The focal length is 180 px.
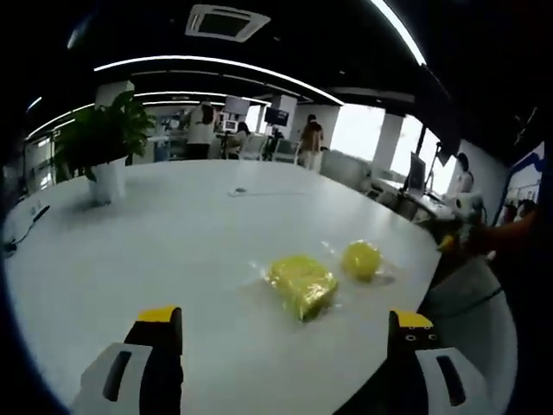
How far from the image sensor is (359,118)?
434.6 centimetres

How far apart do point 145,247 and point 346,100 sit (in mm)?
5919

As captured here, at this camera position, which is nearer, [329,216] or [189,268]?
[189,268]

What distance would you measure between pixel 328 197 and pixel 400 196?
58.2cm

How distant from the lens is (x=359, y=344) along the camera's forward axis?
0.643ft

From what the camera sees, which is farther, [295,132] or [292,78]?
[295,132]

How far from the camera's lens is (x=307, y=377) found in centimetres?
15.0

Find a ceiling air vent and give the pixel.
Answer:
(223, 22)

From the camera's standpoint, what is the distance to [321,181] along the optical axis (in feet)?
3.30

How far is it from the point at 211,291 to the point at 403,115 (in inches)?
210.51

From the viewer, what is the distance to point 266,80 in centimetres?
408.5

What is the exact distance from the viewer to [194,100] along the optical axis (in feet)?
14.99

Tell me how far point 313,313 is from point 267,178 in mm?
673

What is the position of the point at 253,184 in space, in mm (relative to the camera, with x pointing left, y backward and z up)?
(125, -688, 152)

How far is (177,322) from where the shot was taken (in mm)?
82

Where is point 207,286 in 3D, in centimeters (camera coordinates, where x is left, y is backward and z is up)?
(11.3, -23.8, -9.1)

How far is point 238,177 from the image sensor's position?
2.429 ft

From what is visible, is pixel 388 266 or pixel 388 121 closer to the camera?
pixel 388 266
